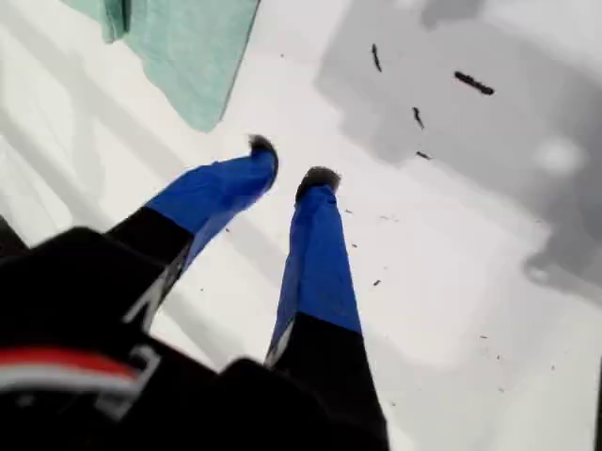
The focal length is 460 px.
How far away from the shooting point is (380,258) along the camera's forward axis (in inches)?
9.09

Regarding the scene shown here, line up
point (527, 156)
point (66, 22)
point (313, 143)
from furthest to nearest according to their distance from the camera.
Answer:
point (66, 22) > point (313, 143) > point (527, 156)

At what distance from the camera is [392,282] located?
0.764ft

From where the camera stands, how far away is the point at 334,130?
208 mm

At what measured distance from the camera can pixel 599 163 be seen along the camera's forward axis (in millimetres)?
148

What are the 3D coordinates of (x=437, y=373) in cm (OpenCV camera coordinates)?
(7.3, 7.8, 24.3)

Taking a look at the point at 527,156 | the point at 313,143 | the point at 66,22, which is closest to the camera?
the point at 527,156

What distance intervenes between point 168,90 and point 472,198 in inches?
7.17

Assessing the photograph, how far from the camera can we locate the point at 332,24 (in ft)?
0.600

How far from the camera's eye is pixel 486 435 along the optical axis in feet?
0.791

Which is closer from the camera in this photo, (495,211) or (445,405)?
(495,211)

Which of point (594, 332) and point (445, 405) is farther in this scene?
point (445, 405)

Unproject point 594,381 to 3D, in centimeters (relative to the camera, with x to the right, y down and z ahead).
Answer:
(12.0, 6.4, 18.9)

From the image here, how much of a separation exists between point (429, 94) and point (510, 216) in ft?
0.183

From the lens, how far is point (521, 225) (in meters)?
0.176

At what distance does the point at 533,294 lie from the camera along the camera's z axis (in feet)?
0.614

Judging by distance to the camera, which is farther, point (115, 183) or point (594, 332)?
point (115, 183)

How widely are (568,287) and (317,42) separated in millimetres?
138

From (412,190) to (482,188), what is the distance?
29mm

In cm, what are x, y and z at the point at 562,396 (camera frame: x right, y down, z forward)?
(11.4, 7.4, 20.2)

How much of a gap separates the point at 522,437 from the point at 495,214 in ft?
0.398

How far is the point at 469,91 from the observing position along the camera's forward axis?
0.532 feet

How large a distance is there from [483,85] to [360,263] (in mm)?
111
